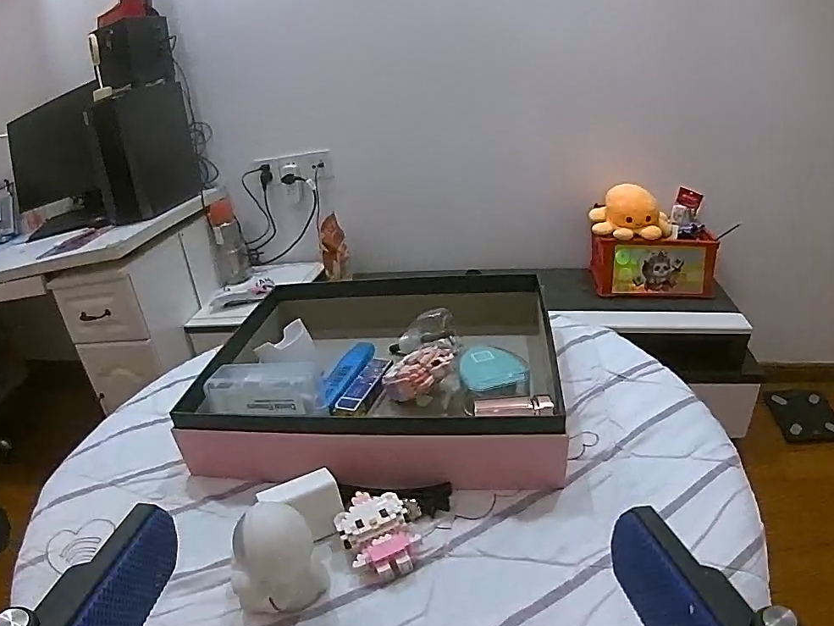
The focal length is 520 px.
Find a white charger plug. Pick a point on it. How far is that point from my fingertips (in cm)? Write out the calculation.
Where the fingertips would meet: pixel (395, 507), depth ≈ 12.9 cm
White charger plug: pixel (307, 494), depth ≈ 31.0 cm
Forward = object depth - fingertip depth = 31.0 - 12.9 = 18.1 cm
Right of the fingertips ≈ -5.2 cm
Down from the fingertips ≈ 4.3 cm
Distance = √(forward² + right² + down²) = √(18.1² + (-5.2)² + 4.3²) = 19.3 cm
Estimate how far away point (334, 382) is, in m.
0.45
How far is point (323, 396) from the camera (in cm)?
39.0
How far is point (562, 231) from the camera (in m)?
1.40
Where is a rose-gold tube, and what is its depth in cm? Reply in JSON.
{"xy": [511, 407], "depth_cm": 33.4}
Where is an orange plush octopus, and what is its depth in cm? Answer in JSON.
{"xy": [630, 207], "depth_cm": 113.2}
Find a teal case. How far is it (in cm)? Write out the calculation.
Location: (491, 370)
Opposite edges: (460, 372), (527, 369)
Size in the image = √((527 - 460)² + (372 - 369)²) = 67 px
Physical size ≈ 5.2 cm
Depth = focal length · physical size / size in the image = 520 · 5.2 / 67 = 40.4 cm
